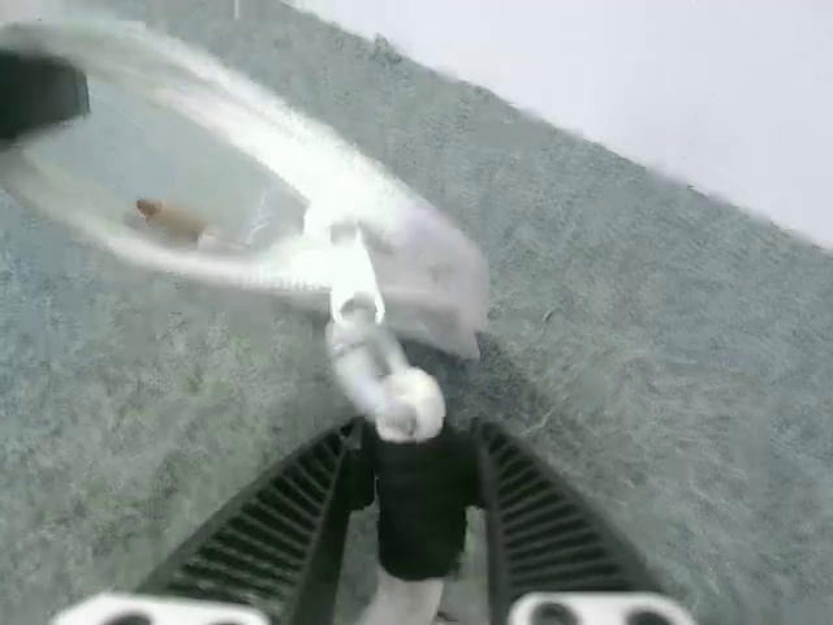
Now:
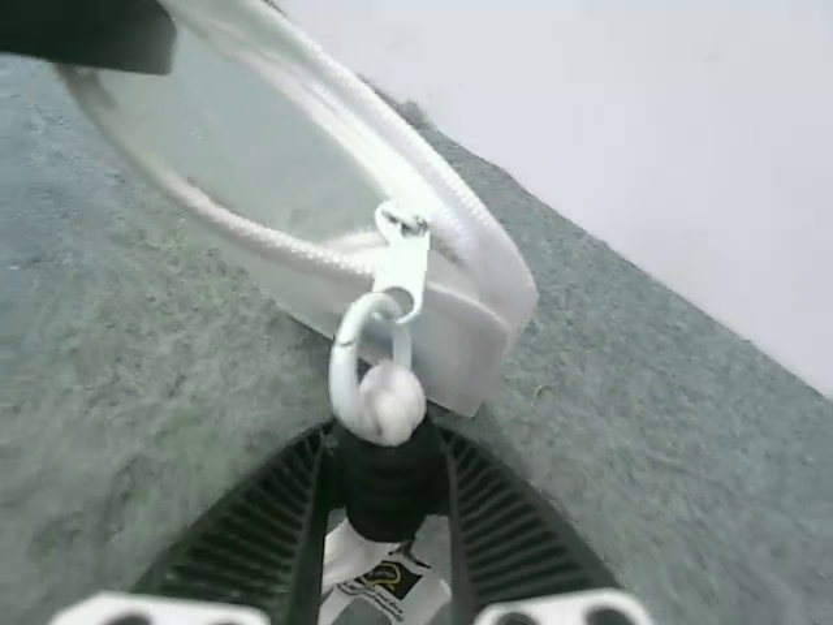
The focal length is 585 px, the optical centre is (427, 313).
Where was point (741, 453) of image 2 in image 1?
[765, 338]
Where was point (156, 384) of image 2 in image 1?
[178, 381]
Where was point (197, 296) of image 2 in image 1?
[199, 288]
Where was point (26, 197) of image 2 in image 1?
[22, 224]
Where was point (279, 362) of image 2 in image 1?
[287, 342]
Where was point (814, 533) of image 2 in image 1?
out of view
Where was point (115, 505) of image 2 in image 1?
[162, 500]
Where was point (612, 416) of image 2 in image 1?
[625, 326]
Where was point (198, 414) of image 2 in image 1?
[221, 402]
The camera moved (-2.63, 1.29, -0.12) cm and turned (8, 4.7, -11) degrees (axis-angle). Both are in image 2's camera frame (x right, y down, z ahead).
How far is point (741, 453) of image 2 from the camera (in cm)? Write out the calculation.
In image 1: (765, 338)
Lens distortion: small
With the camera's turn undone = (765, 338) rotated by (-8, -4.7, 11) degrees = (692, 476)
Disparity in x = 692 - 741 = -49 px
Pixels from centre = 692 - 427 = 265 px
Depth = (focal length * move right - pixels from centre * move ahead) / disparity = (585 * (-2.63) - 265 * (-0.12)) / (-49) = (-1538.55 - (-31.8)) / (-49) = -1506.75 / (-49) = 30.8 cm
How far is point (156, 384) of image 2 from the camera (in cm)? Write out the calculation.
In image 1: (178, 381)
Lens distortion: small
With the camera's turn undone = (178, 381) rotated by (-8, -4.7, 11) degrees = (96, 412)
Disparity in x = 96 - 156 = -60 px
Pixels from centre = 96 - 427 = -331 px
Depth = (focal length * move right - pixels from centre * move ahead) / disparity = (585 * (-2.63) - (-331) * (-0.12)) / (-60) = (-1538.55 - 39.72) / (-60) = -1578.27 / (-60) = 26.3 cm
